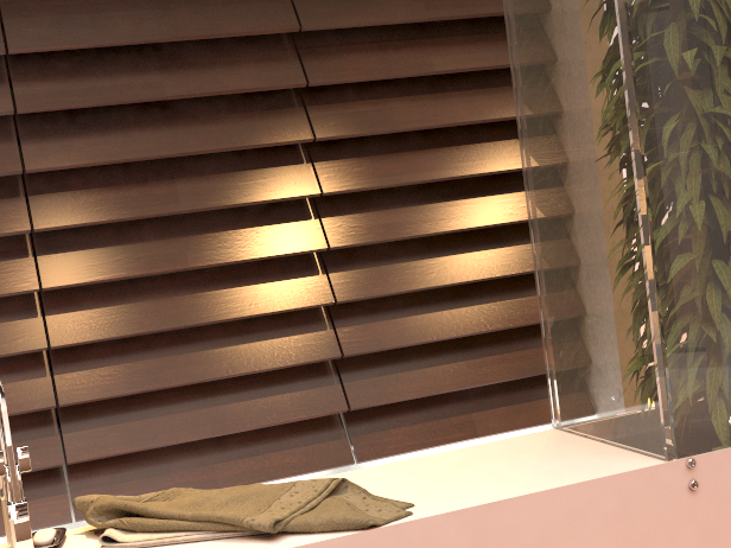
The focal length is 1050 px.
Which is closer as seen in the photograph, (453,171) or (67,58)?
(67,58)

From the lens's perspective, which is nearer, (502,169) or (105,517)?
(105,517)

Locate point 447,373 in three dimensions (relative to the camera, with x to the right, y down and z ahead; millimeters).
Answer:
(296, 358, 3845)

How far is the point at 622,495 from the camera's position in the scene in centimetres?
176

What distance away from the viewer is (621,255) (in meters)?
1.82

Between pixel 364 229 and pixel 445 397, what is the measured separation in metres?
0.71

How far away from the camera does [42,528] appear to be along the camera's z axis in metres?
3.30

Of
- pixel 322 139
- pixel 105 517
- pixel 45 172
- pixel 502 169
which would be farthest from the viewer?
pixel 502 169

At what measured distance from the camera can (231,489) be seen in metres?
1.74

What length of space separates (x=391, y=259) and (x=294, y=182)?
46 cm

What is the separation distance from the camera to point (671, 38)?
1.77 metres

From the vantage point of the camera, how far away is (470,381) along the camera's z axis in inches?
152

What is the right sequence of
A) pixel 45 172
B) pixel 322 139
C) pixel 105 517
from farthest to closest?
pixel 322 139 > pixel 45 172 > pixel 105 517

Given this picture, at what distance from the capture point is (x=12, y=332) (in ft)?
10.8

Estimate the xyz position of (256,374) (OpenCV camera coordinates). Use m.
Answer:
(-0.38, 0.35, 3.65)

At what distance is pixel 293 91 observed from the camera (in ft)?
12.1

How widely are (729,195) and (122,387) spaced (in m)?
2.17

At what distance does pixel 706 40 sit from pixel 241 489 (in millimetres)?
1075

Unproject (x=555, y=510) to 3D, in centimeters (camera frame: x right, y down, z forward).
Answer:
(30, 38, 171)

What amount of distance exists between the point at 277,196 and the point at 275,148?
20cm

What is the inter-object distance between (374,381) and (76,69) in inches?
58.3

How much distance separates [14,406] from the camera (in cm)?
327

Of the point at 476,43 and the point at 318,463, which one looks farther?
the point at 476,43
